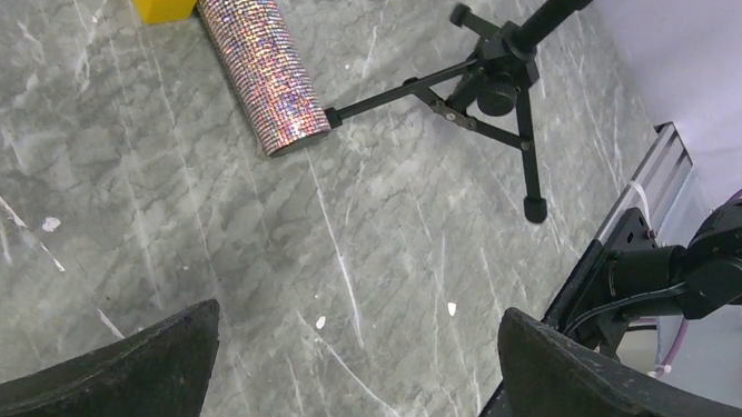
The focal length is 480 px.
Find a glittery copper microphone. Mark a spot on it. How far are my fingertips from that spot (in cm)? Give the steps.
Where the fingertips would meet: pixel (357, 314), depth ≈ 14.9 cm
Glittery copper microphone: pixel (238, 10), depth ≈ 24.6 cm
Forward = object depth - fingertip depth = 24.6 - 14.9 = 9.7 cm
Right of the fingertips ≈ -6.5 cm
Down from the fingertips ≈ -14.5 cm
Straight-line distance = √(forward² + right² + down²) = √(9.7² + (-6.5)² + (-14.5)²) = 18.6 cm
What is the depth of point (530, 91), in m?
0.446
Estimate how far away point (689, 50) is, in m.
0.565
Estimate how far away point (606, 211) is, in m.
0.495
